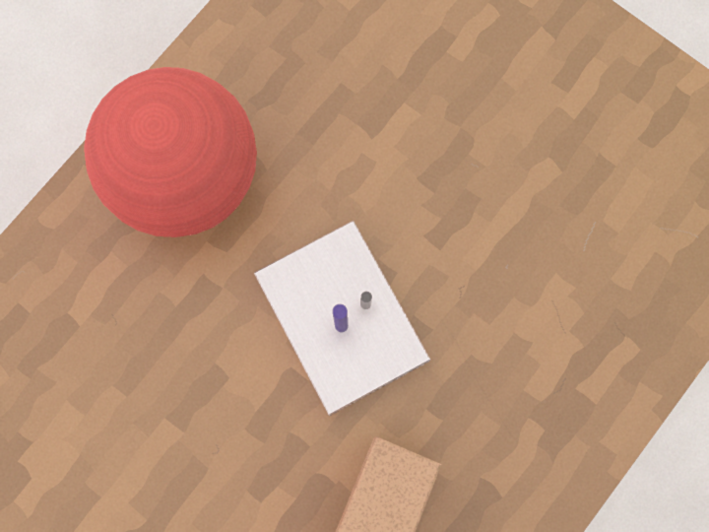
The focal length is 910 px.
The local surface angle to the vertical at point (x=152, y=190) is 49°.
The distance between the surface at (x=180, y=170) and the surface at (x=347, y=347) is 10 cm.
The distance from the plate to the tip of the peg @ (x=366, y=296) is 2 cm.
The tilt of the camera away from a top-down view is 11°.
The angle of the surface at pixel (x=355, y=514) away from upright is 90°.
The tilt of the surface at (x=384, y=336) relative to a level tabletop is 0°.
